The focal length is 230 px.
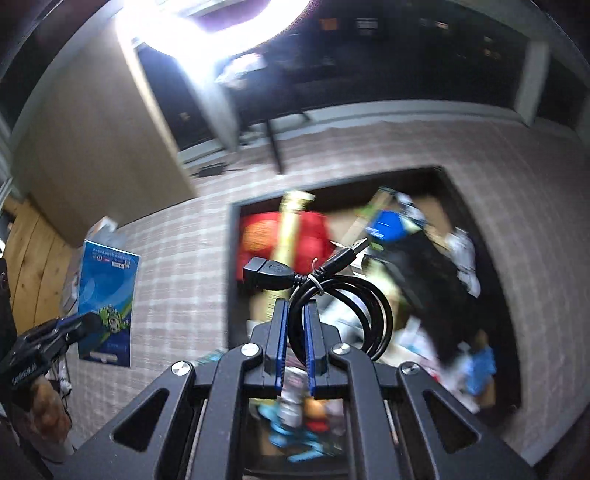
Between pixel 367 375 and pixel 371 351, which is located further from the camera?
pixel 371 351

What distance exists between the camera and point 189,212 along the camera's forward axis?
1.273ft

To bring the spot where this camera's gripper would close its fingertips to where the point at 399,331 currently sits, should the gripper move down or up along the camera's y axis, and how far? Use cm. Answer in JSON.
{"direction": "down", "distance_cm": 4.4}

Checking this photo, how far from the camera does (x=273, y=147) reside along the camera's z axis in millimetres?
351

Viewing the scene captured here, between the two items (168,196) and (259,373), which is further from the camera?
(168,196)

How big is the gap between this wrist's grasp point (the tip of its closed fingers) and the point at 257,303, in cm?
15.9

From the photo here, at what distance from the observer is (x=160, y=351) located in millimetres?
272

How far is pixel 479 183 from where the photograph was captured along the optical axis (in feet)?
0.926

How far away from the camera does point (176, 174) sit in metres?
0.360

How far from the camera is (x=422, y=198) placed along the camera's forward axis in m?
0.293

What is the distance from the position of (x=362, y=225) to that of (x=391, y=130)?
26.2 cm

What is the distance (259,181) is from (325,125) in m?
0.188

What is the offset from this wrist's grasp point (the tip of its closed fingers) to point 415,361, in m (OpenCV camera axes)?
(0.107, 0.067, 0.036)

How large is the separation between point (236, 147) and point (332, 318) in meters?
0.401

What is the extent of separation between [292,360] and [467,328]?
0.177 m

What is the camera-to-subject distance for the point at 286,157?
0.399 m

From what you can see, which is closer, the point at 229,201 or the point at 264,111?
the point at 264,111

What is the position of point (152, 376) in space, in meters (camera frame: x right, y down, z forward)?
(-0.219, 0.198, 0.254)

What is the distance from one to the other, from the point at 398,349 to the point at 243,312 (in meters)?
0.173

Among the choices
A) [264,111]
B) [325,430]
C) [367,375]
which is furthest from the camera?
[264,111]

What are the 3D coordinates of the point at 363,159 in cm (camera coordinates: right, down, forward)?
(11.7, -14.9, 35.7)

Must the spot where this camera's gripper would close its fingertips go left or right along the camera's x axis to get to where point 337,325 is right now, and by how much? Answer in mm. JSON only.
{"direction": "right", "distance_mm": 37}

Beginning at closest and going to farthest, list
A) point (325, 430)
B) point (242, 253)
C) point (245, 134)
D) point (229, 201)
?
point (325, 430)
point (242, 253)
point (229, 201)
point (245, 134)

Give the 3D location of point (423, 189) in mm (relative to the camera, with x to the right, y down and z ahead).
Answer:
(187, -84, 288)

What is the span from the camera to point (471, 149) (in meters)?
0.318

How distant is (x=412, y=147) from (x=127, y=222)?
629 mm

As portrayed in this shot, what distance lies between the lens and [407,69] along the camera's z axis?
325mm
